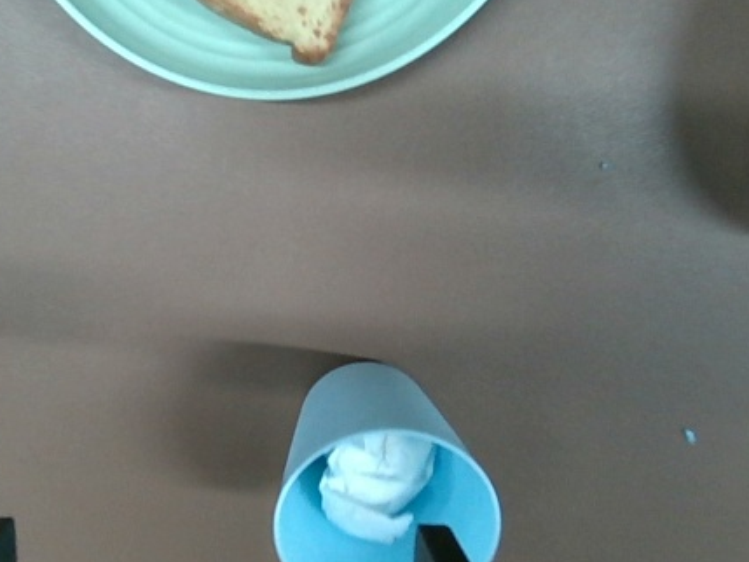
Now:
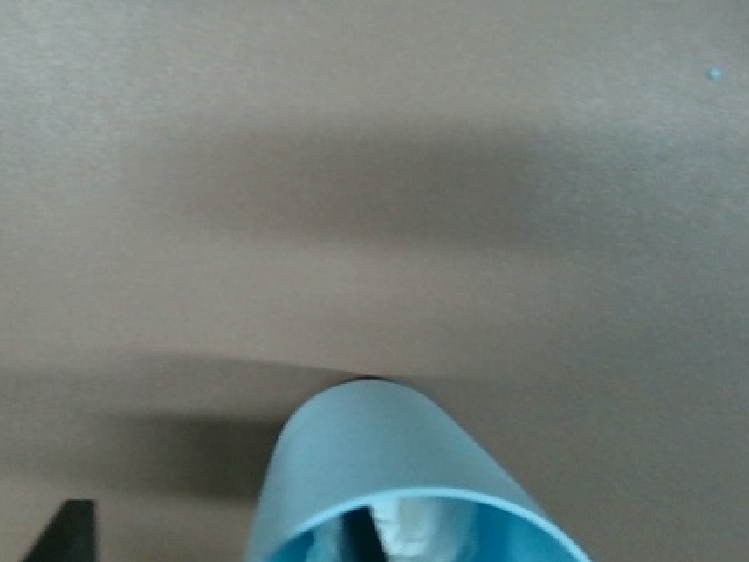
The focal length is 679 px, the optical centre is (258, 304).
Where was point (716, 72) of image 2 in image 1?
[609, 161]
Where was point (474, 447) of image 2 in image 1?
[432, 408]
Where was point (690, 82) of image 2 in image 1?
[591, 168]
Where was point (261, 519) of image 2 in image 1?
[297, 448]
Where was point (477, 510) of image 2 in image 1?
[432, 447]
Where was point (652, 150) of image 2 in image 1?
[565, 212]
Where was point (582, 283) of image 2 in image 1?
[516, 299]
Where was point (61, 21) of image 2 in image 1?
[168, 120]
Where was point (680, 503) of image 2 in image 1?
[583, 450]
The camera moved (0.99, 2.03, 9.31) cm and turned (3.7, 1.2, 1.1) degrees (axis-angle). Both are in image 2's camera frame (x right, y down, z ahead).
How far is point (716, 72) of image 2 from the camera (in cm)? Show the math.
In image 1: (609, 161)
Lens distortion: small
Corrected for the turn = (609, 161) rotated by (-3.7, -1.2, -1.1) degrees = (585, 201)
Parallax in x = 585 - 716 = -131 px
Pixels from centre = 585 - 258 = 327 px
Depth = (focal length · move right - pixels from centre · move ahead) / parallax = (679 · 0.99 - 327 · 9.31) / (-131) = (672.21 - 3044.37) / (-131) = -2372.16 / (-131) = 18.1 cm
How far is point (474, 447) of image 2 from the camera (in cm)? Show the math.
In image 1: (432, 408)
Lens distortion: small
Corrected for the turn = (432, 408) rotated by (-3.7, -1.2, -1.1) degrees = (421, 449)
Parallax in x = 421 - 474 = -53 px
Pixels from centre = 421 - 258 = 163 px
Depth = (focal length · move right - pixels from centre · move ahead) / parallax = (679 · 0.99 - 163 · 9.31) / (-53) = (672.21 - 1517.53) / (-53) = -845.32 / (-53) = 15.9 cm
